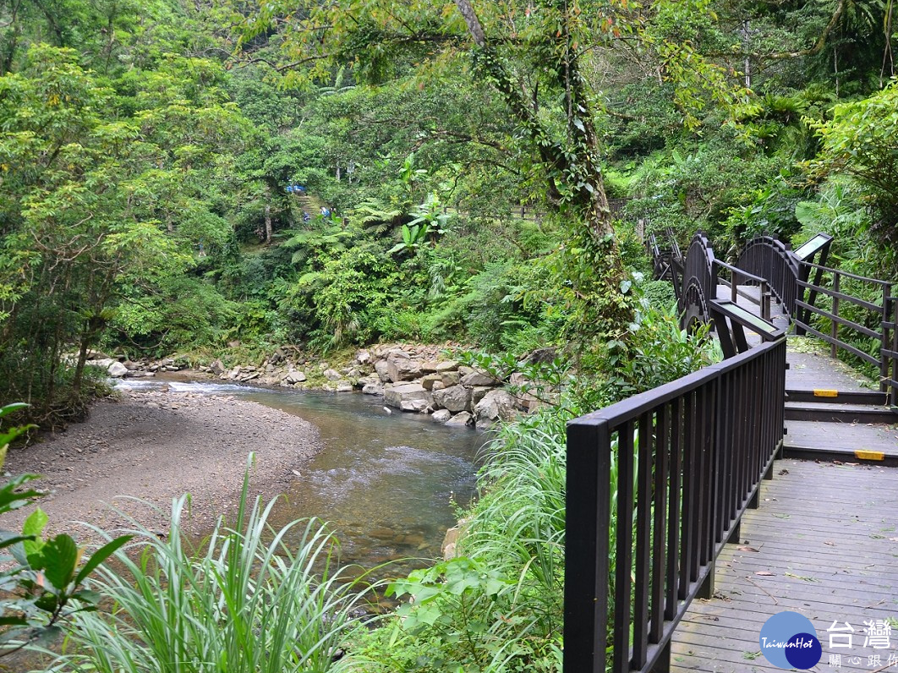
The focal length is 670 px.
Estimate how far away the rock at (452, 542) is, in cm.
706.6
